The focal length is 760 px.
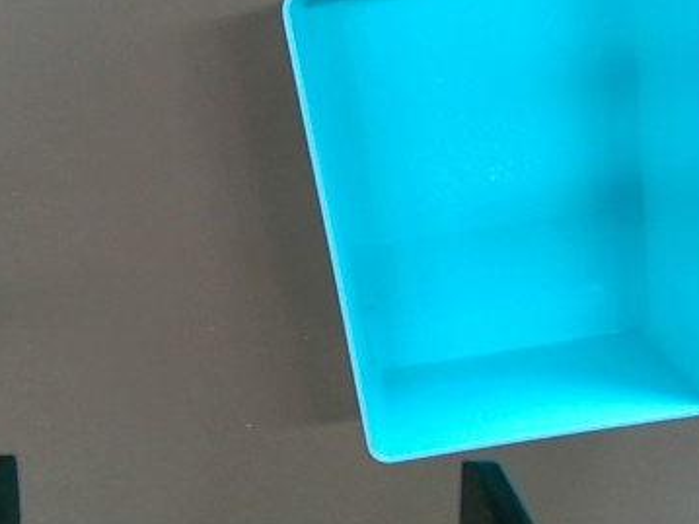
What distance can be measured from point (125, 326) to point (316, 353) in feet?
0.500

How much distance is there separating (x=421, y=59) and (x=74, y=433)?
412 millimetres

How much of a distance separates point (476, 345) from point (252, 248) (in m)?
0.192

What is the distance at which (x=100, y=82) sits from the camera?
514 mm

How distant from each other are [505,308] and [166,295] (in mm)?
262

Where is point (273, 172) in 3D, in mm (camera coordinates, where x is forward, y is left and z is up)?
(546, 56, 66)

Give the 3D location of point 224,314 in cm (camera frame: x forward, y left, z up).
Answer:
(58.9, 9.8, -4.0)

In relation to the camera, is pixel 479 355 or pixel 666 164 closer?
pixel 666 164

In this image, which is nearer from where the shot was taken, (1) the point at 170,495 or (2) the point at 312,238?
(2) the point at 312,238

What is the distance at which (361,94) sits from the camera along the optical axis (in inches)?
20.74

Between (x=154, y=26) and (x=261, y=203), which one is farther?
(x=261, y=203)

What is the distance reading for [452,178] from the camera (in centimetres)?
55.3

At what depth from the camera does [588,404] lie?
0.529m

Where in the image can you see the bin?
(333, 223)

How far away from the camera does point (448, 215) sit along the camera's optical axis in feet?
1.852

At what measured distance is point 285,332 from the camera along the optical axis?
1.959ft

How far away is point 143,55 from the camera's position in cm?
50.8

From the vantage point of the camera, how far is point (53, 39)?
1.641ft
